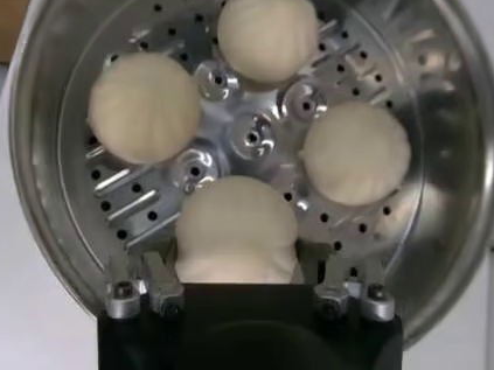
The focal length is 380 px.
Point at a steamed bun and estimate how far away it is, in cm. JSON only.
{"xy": [143, 111], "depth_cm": 24.7}
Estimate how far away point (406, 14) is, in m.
0.266
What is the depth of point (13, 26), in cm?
122.1
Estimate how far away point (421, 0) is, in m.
0.252
